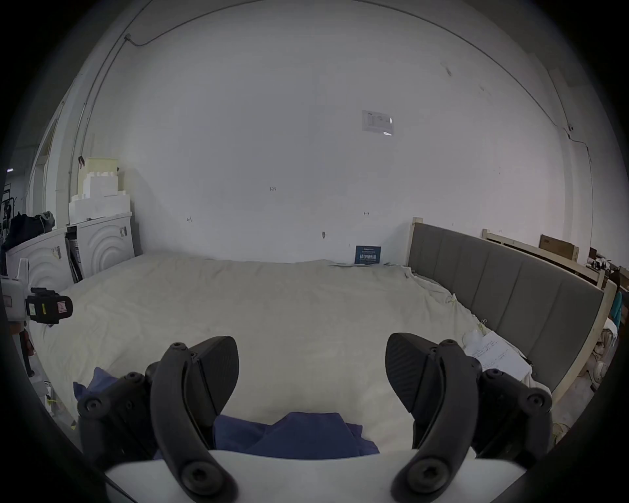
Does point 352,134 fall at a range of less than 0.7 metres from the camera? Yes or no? No.
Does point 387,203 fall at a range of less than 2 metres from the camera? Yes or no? Yes.
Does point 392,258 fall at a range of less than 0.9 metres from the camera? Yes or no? No.
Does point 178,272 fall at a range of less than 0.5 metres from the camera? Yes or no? No.
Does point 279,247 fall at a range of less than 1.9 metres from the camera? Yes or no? Yes.
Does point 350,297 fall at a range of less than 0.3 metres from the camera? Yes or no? No.
